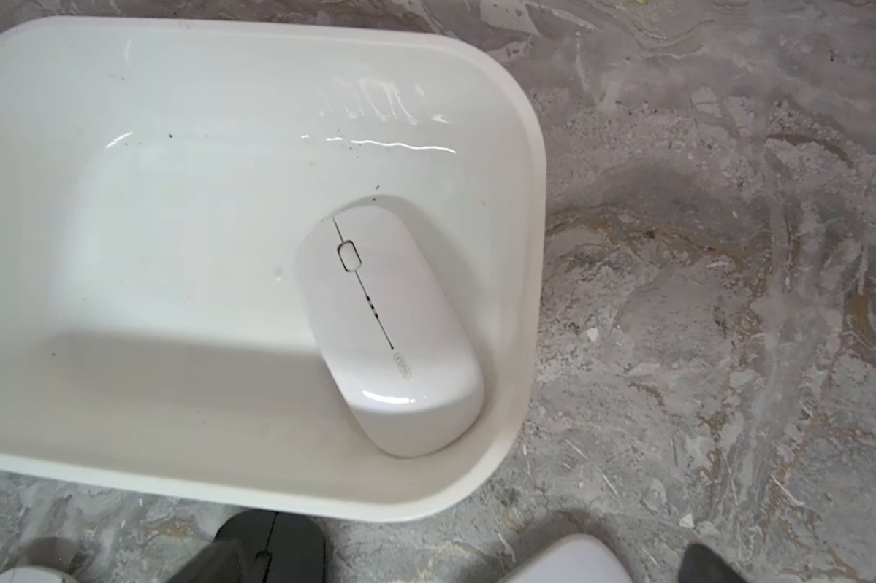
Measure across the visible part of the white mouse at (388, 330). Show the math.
Actual size ≈ 5.9 cm
Opposite edges: (325, 362), (448, 301)
Size in pixels = √((448 − 325)² + (362 − 301)²) = 137 px
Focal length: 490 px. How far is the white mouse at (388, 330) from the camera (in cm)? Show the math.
Depth = focal length × actual size / size in pixels = 490 × 5.9 / 137 = 21.1 cm
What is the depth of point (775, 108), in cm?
24.3
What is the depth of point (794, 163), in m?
0.24
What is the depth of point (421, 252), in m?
0.22
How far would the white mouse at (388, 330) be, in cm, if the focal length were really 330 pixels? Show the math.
Depth = focal length × actual size / size in pixels = 330 × 5.9 / 137 = 14.2 cm
